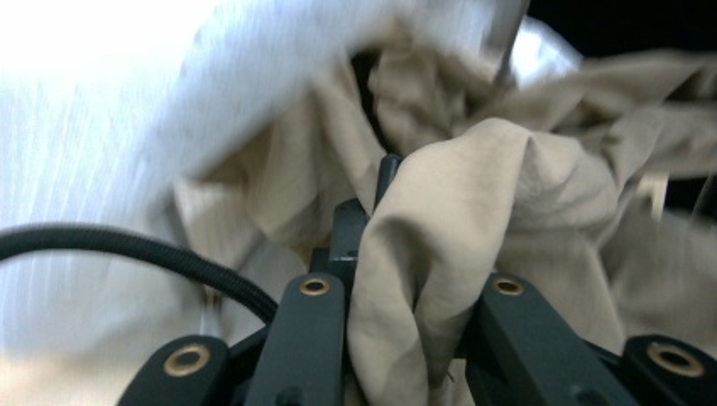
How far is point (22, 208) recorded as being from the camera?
0.627 feet

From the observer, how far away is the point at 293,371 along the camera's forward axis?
50 mm

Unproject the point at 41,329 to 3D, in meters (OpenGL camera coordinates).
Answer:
(-0.146, -0.058, -0.168)

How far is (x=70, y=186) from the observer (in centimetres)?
20.1

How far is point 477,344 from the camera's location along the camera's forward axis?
6.8 cm

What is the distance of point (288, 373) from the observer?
0.049m

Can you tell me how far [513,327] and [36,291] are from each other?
0.215m

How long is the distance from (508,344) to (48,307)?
0.683 ft

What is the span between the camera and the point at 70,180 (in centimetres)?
20.3

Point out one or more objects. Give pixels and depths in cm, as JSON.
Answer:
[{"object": "fabric", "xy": [440, 254], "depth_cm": 6.7}]

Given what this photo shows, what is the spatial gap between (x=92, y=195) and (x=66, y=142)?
0.041 m

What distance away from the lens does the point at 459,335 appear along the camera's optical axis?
72 millimetres

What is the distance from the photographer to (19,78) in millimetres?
231

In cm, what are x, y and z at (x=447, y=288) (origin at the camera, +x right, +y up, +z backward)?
(1.6, -1.6, -6.7)
